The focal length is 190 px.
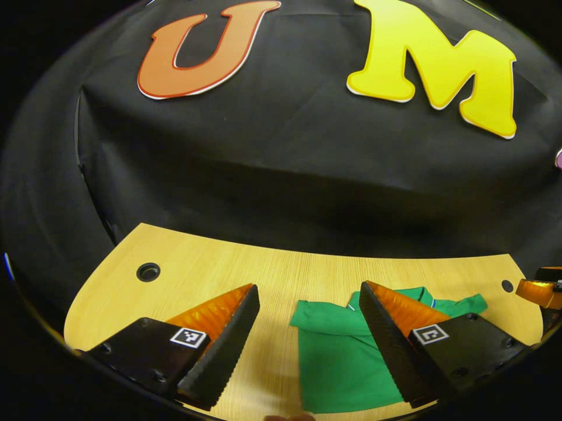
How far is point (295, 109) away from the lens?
0.26 metres

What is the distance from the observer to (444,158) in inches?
9.53

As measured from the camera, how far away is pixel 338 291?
277mm

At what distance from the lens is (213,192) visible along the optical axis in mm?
369

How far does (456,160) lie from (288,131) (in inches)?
13.16

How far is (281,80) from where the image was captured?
8.97 inches

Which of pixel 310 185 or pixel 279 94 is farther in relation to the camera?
pixel 310 185

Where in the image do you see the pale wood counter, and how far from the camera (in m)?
(293, 274), 0.312 m

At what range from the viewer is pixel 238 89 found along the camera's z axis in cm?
24.3

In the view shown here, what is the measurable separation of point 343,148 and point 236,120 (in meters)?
0.19

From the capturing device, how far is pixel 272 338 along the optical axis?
0.20 metres

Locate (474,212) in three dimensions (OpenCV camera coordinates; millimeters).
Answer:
(473, 3, 277)

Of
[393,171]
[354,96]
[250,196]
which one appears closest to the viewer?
[354,96]

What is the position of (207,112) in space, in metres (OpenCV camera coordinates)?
(-0.140, -0.193, 0.273)

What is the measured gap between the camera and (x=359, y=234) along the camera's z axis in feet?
1.23

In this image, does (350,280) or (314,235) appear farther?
(314,235)

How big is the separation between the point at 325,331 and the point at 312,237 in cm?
23.1

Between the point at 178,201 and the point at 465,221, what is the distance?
0.72 metres
